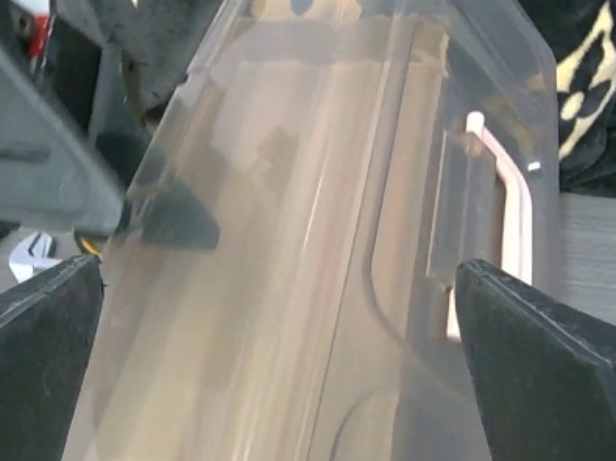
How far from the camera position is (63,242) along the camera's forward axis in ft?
2.15

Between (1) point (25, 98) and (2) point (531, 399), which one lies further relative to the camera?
(1) point (25, 98)

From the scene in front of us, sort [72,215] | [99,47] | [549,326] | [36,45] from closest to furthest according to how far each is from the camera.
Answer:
[549,326] → [72,215] → [36,45] → [99,47]

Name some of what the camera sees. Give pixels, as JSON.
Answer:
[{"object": "cream handle", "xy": [515, 217]}]

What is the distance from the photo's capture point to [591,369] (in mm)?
86

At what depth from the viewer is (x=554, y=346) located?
9.7cm

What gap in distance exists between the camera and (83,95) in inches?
11.61

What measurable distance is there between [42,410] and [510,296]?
0.295 feet

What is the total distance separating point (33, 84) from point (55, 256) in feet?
1.58

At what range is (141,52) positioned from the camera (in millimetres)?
616

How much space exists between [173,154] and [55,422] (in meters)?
0.19

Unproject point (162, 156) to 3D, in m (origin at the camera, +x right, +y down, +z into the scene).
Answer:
(-0.070, -0.036, 0.292)

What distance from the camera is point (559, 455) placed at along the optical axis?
9.7 centimetres

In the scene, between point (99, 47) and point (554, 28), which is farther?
point (554, 28)

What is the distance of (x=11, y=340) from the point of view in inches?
3.97

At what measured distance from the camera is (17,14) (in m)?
0.25

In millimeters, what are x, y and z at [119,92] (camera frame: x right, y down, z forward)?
(-95, -70, 302)

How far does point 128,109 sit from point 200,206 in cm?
6.5
